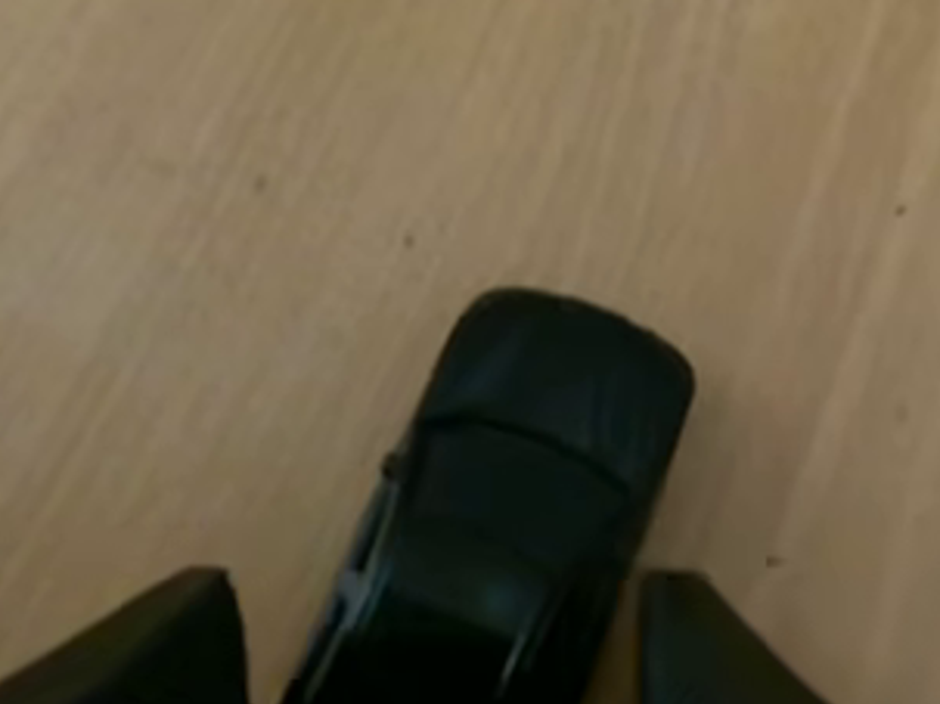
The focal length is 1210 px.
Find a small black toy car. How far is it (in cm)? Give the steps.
Position in the image: (491, 565)
Endpoints: (341, 577), (590, 673)
Size in pixels = sqrt((590 - 341)**2 + (673 - 577)**2) = 267 px
Physical size ~ 2.6 cm
Distance = focal length * physical size / size in pixels = 1210 * 2.6 / 267 = 11.8 cm
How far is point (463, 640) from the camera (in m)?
0.114
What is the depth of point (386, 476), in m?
0.124
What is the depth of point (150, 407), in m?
0.143
